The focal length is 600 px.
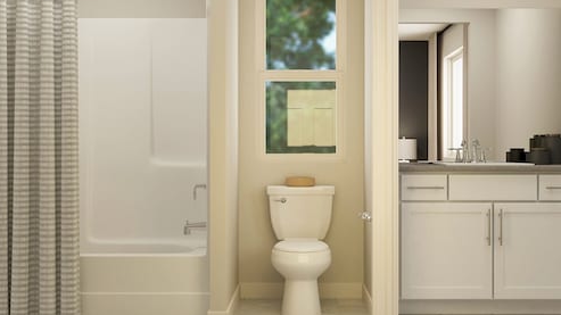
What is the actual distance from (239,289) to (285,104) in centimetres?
131

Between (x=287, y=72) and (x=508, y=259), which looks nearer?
(x=508, y=259)

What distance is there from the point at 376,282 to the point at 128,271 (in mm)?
1386

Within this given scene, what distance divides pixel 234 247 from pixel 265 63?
1271mm

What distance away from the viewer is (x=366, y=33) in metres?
3.77

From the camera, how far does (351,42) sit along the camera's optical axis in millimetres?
4079

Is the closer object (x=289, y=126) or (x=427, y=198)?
(x=427, y=198)

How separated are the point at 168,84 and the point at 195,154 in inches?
19.8

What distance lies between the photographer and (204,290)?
338cm

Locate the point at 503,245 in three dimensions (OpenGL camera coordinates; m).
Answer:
(1.31, -0.51, -3.48)

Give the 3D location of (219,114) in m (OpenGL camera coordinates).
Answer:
(-0.34, 0.24, -3.31)

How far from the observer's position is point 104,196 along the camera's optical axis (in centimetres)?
406

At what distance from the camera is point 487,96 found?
3994 millimetres

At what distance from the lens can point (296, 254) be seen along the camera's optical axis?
3.49m

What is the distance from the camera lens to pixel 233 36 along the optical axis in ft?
12.4

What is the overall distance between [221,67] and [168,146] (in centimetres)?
100

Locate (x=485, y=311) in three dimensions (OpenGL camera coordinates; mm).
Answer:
(1225, -918, -3547)

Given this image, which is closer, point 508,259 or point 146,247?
point 508,259

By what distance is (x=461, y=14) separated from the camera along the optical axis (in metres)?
3.99

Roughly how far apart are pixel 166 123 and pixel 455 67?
6.54ft

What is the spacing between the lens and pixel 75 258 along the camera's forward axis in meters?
3.29
